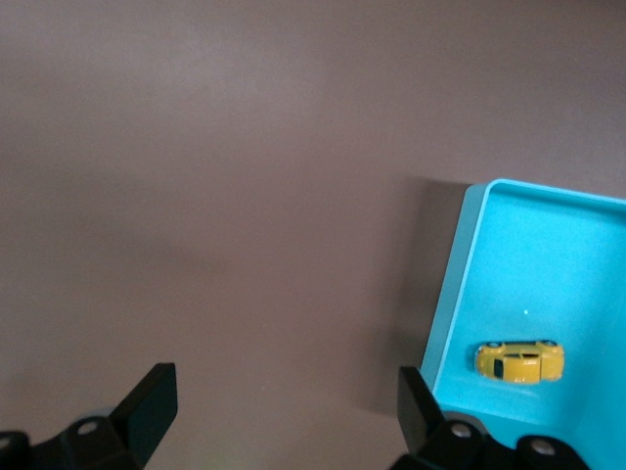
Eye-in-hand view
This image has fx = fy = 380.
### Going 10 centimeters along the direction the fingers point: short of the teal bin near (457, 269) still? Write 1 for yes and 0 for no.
1

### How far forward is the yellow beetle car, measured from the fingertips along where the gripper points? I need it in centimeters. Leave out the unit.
28.0

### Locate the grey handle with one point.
no grey handle in this image

